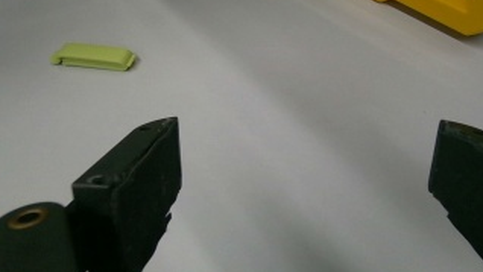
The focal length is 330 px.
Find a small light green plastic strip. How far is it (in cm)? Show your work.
Position in the image: (88, 55)
Endpoints: (55, 53), (134, 60)
Size in pixels = sqrt((134 - 55)^2 + (60 - 53)^2) = 79 px
Real size: about 5.9 cm
Depth = focal length * real size / size in pixels = 330 * 5.9 / 79 = 24.6 cm
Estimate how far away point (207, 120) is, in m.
0.198
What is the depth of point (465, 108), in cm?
18.3
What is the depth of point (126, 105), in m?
0.212
